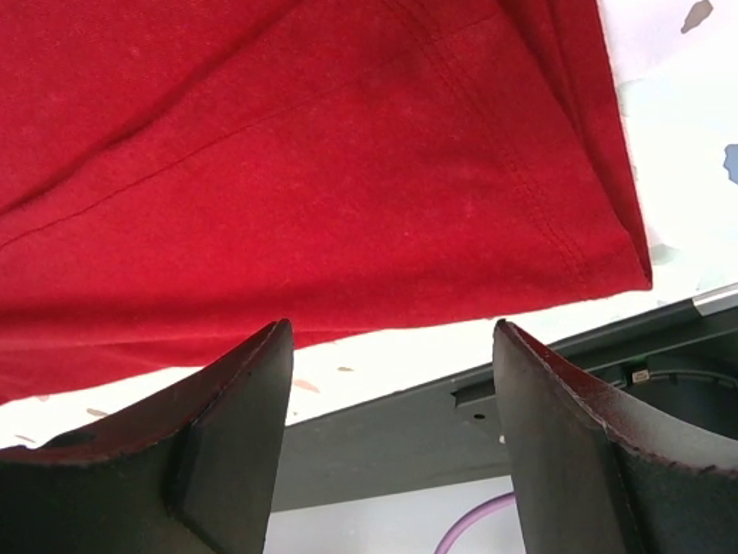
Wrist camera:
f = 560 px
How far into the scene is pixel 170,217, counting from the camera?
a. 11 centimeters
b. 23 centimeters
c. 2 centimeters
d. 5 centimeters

b. 23 centimeters

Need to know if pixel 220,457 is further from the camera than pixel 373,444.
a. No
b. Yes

a. No

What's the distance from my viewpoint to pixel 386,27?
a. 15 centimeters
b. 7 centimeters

a. 15 centimeters

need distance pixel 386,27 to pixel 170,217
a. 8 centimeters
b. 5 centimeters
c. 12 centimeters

c. 12 centimeters

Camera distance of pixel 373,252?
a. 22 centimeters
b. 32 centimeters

a. 22 centimeters

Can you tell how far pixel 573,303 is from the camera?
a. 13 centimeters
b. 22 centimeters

b. 22 centimeters

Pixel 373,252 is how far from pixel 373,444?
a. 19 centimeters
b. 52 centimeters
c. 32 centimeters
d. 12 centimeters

a. 19 centimeters

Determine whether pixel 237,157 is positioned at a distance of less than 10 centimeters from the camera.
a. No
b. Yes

a. No

